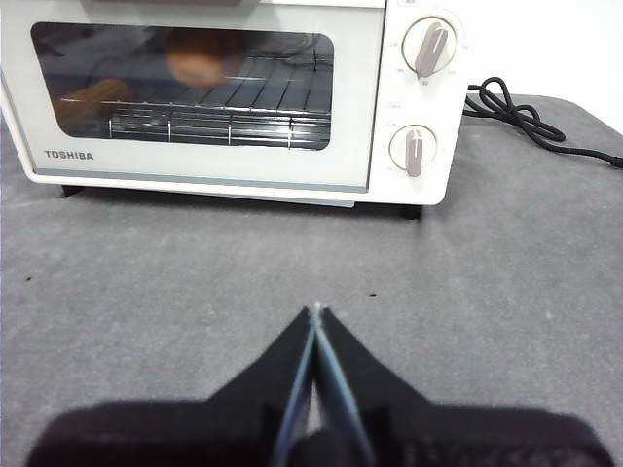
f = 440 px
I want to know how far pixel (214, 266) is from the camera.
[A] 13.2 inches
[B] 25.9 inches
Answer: A
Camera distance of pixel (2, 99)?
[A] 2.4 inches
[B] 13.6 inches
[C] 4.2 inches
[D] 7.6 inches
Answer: B
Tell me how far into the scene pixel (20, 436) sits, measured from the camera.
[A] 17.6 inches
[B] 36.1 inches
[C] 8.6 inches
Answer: C
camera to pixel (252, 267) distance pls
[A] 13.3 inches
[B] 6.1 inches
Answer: A
